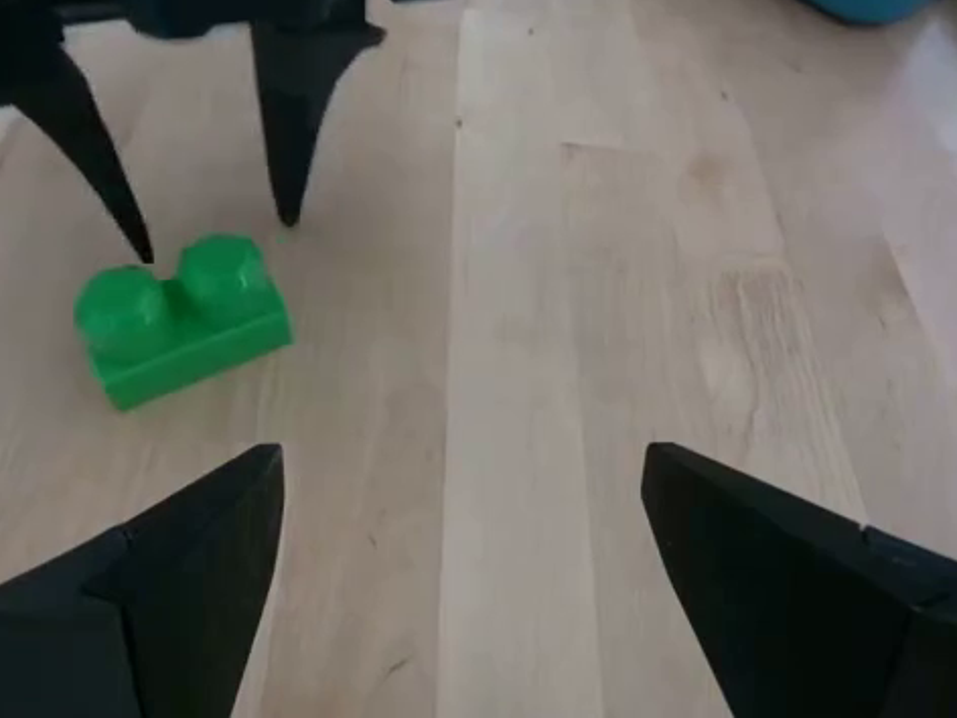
Query: gripper pushed 60 mm where it points... still short of the green block @ (175, 329)?
Result: yes
Query: Find the left/right offset of the green block @ (175, 329) relative to the tips of the gripper. I need it in mm. Reply in plain English.
Result: Something like 82 mm left.
